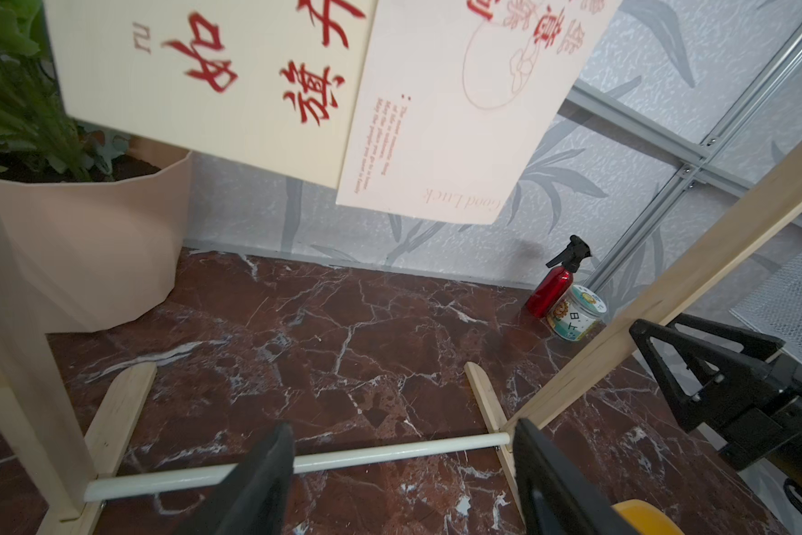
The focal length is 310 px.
L/R offset to the white dowel crossbar from the tips?
1) 8 inches left
2) 8 inches right
1)
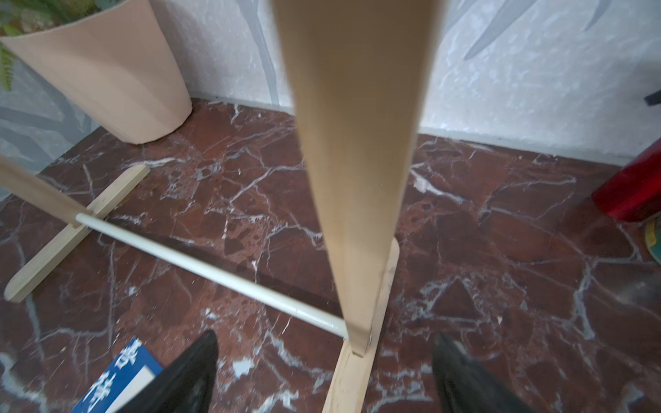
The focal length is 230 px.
L/R offset to the white dowel crossbar from the tips?
1) 2 inches right
2) 2 inches left
2)
